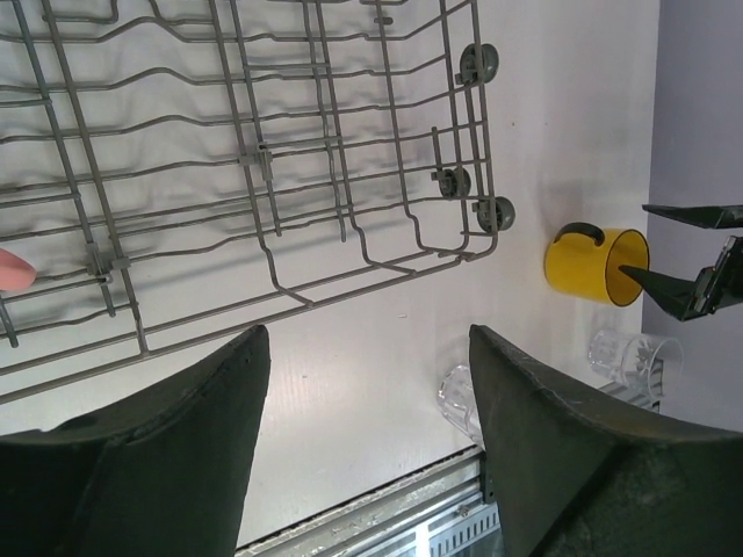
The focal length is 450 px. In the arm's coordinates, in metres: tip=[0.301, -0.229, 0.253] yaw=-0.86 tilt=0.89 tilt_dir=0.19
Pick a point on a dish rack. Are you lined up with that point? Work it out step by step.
Dish rack: at (225, 165)
Where the gripper would land if lowered straight down: (210, 269)
Offset right in the picture ≈ 0.015 m
Offset up in the picture ≈ 0.080 m
Picture right, in the arm's axes = (cos(yaw), sin(yaw)) = (cos(-0.86), sin(-0.86)) = (0.652, -0.758)
Picture up, in the arm's axes = (-sin(yaw), cos(yaw)) = (0.758, 0.652)
Move = offset right × picture right + offset up × picture up = 0.015 × (0.652, -0.758) + 0.080 × (0.758, 0.652) = (0.070, 0.041) m
Target = tip + move = (0.301, -0.229) + (0.070, 0.041) = (0.371, -0.188) m
Distance to move = √(0.070² + 0.041²) = 0.081 m
Lined up (within 0.02 m)? 0.081 ≥ 0.02, so no
